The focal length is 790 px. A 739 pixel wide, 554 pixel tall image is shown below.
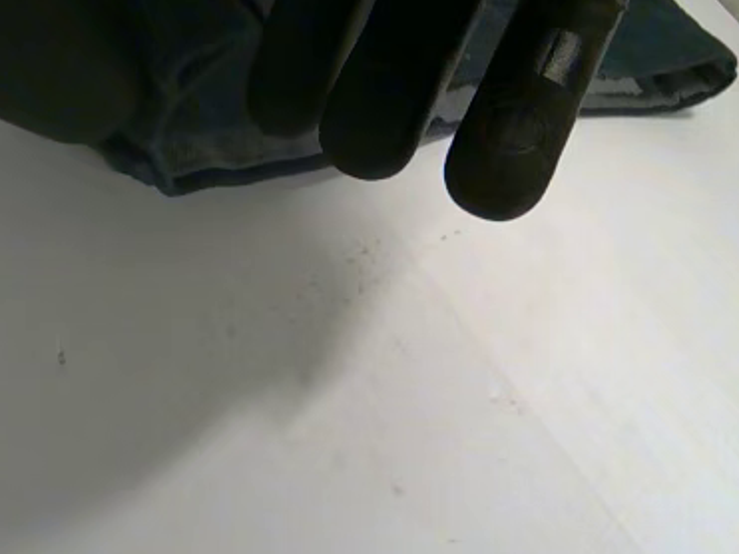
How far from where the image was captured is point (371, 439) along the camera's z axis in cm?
16.6

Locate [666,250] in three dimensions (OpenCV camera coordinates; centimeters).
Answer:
(10.7, -1.1, 30.3)

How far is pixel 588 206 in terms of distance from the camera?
0.283 m

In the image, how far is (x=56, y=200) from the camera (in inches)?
5.74

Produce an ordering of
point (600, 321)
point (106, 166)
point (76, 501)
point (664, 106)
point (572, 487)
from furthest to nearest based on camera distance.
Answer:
point (664, 106)
point (600, 321)
point (572, 487)
point (106, 166)
point (76, 501)

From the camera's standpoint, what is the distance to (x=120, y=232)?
152 mm

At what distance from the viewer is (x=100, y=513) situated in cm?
12.4

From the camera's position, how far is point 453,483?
174mm

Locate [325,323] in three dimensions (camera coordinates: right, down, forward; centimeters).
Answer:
(-1.0, 1.0, 17.4)

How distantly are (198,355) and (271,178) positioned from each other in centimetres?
5.5

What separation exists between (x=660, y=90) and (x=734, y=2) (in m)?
0.327

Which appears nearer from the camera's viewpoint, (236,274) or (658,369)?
(236,274)

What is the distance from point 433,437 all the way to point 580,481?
4.5 cm

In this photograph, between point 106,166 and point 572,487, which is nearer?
point 106,166

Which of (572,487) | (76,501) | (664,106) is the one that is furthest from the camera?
(664,106)

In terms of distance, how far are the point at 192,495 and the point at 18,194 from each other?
0.210 feet

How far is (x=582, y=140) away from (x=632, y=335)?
0.092m

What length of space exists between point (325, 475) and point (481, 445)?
4.5 centimetres

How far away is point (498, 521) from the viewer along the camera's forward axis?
0.177m

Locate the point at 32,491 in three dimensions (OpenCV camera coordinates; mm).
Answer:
(-52, 33, 119)

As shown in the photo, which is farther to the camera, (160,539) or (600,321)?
(600,321)

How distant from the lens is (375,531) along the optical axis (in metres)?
0.155

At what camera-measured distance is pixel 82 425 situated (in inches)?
5.06
